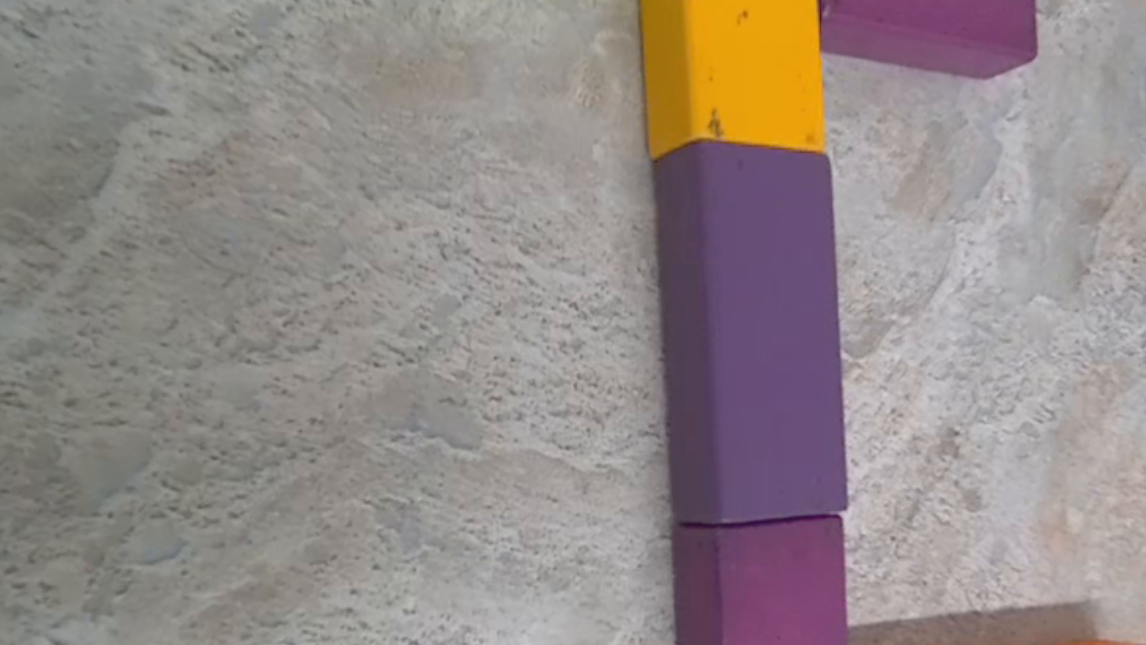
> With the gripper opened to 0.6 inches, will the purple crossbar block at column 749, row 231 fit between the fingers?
No
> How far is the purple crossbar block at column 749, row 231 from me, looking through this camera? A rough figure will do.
7 inches
